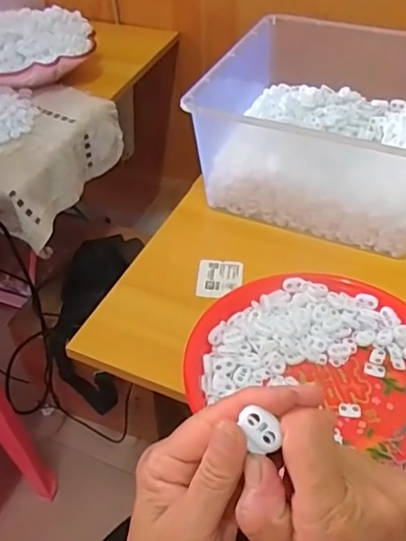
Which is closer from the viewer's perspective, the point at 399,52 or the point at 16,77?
the point at 399,52

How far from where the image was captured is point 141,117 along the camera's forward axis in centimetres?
121.9

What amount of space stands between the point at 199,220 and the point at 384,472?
0.477 meters

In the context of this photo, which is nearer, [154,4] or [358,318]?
[358,318]

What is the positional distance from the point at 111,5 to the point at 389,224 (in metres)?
0.768

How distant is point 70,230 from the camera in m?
1.170

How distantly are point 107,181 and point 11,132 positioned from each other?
457 mm

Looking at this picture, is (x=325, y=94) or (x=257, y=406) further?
(x=325, y=94)

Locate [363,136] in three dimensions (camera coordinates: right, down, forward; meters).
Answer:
(0.216, -0.180, 0.755)

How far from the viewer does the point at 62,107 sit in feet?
2.829

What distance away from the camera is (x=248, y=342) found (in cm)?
51.8

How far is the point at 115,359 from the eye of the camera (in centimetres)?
55.0

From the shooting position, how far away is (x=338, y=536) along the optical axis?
21.7 cm

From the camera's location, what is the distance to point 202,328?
51.8 cm

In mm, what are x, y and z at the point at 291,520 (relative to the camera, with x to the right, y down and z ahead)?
(38, 108, 230)

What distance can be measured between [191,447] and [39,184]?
57.3 centimetres

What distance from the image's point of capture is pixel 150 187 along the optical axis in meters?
1.321

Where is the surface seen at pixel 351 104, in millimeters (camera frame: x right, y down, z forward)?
(201, -226, 767)

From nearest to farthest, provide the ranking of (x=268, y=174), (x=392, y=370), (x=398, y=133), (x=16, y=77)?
(x=392, y=370)
(x=268, y=174)
(x=398, y=133)
(x=16, y=77)

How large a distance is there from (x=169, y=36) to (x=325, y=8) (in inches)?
11.50

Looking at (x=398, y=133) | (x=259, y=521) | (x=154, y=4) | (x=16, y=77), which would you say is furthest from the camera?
(x=154, y=4)

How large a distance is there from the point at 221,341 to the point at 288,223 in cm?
20.4

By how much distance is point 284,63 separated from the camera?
776 mm
